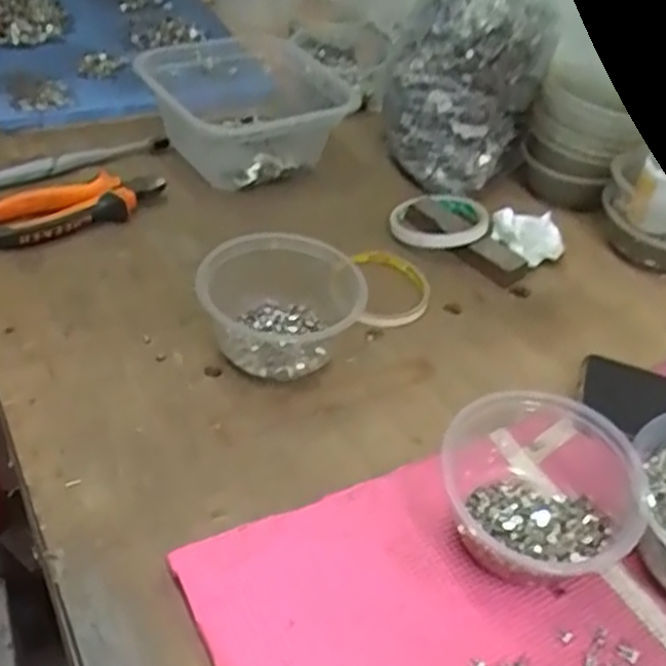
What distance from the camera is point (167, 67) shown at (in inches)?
30.83

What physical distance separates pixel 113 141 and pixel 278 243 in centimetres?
29.1

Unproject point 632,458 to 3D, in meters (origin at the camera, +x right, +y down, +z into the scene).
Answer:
(0.171, 0.072, 0.450)

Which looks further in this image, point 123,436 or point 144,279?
point 144,279

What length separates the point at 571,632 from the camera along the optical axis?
1.392ft

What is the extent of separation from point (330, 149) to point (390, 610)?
0.516 m

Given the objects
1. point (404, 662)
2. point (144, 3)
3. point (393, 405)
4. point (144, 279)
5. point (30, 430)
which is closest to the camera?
point (404, 662)

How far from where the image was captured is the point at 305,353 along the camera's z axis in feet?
1.807

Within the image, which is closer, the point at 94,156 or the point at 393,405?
the point at 393,405

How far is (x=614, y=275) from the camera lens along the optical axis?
0.705m

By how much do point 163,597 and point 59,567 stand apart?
0.197ft

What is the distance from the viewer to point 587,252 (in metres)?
0.720

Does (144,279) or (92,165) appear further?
(92,165)

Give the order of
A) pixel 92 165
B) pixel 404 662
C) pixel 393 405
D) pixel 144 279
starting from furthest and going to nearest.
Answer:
pixel 92 165 > pixel 144 279 > pixel 393 405 > pixel 404 662

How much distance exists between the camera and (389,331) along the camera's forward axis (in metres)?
0.612

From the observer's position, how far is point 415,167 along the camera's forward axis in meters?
0.756

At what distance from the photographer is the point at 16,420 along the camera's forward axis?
50.3 cm

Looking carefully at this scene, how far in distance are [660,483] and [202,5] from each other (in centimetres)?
88.9

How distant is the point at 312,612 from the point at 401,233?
1.213 feet

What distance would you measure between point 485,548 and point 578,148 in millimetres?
444

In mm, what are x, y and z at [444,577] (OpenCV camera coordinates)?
(63, 138, 443)

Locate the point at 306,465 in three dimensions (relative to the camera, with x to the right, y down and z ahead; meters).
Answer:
(-0.017, 0.085, 0.501)

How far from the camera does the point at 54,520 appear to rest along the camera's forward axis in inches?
17.91
